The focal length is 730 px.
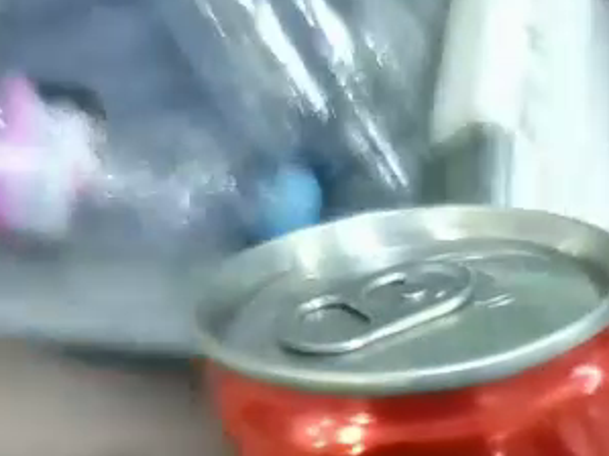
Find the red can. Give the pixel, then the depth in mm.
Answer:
(428, 436), 83 mm

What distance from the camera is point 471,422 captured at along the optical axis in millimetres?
82

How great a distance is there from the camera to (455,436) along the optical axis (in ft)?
0.269

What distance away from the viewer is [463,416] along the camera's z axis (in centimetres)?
8.2

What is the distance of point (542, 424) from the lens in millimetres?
82

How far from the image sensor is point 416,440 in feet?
0.272
